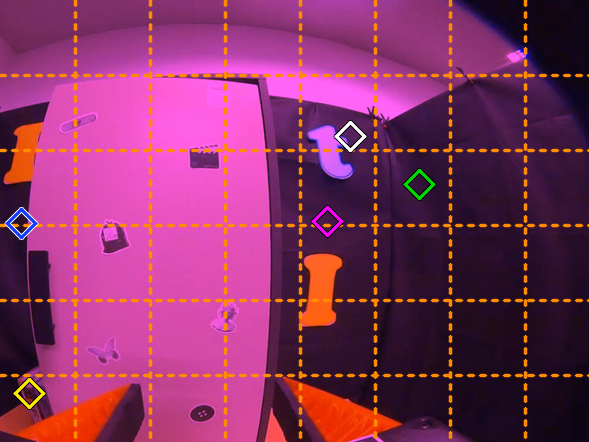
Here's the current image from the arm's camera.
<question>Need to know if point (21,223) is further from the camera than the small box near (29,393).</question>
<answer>Yes</answer>
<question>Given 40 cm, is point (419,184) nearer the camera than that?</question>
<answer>No</answer>
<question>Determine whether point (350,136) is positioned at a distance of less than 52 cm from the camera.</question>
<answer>No</answer>
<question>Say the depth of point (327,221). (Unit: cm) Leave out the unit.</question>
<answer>105.6</answer>
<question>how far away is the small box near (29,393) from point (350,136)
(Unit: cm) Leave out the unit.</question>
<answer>142.3</answer>
